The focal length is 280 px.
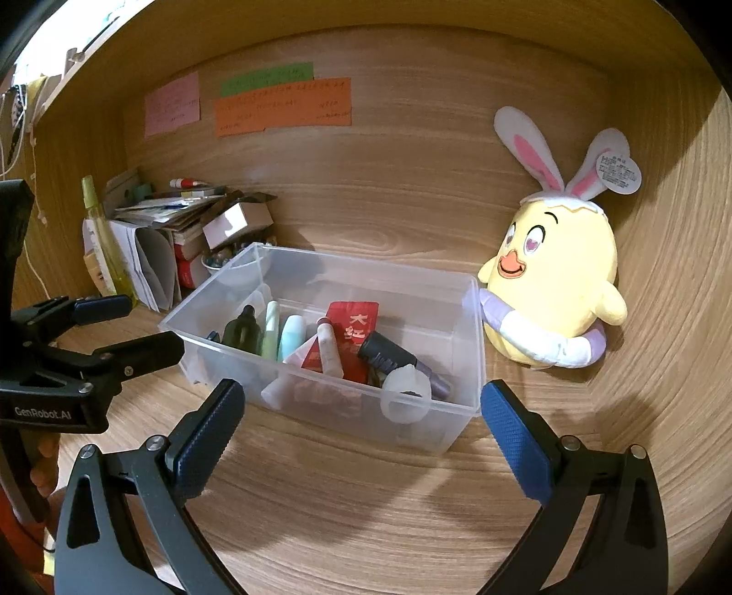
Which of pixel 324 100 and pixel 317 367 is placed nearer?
pixel 317 367

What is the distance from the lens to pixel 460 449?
0.199 m

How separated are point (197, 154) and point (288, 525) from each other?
48.9 centimetres

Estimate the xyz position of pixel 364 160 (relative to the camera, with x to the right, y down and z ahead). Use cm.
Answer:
(0.5, -17.7, 31.8)

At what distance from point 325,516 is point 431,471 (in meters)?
0.087

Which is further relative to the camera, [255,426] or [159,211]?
[159,211]

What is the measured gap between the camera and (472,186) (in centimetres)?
30.2

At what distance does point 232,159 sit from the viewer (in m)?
0.347

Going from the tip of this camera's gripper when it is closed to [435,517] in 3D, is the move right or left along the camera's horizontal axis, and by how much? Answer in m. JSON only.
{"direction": "right", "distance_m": 0.052}

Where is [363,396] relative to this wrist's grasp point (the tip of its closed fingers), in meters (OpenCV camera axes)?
(0.001, 0.019, 0.034)

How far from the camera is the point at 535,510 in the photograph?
144 mm

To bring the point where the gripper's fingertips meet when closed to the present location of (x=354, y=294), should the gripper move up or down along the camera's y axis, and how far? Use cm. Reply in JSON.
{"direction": "up", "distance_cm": 4.8}

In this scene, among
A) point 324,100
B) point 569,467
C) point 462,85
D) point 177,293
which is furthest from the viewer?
point 177,293

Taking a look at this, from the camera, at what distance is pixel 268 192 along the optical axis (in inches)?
14.52

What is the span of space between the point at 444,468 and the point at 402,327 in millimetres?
168

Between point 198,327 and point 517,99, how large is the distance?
42.5 cm

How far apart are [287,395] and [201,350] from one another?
0.077m

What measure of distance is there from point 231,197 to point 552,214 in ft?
1.223

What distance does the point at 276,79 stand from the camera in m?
0.267

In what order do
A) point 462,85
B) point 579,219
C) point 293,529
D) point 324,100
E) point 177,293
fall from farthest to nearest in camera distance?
1. point 177,293
2. point 324,100
3. point 462,85
4. point 579,219
5. point 293,529

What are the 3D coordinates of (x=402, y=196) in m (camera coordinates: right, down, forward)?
(0.053, -0.135, 0.332)

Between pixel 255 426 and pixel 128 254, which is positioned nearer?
pixel 255 426

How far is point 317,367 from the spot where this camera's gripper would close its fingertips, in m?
0.102

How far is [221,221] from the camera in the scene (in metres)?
0.326

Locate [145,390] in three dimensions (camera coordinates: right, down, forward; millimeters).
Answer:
(-232, 93, 230)

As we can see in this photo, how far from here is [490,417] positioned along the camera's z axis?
99 millimetres

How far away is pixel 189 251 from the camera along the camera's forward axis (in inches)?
13.17
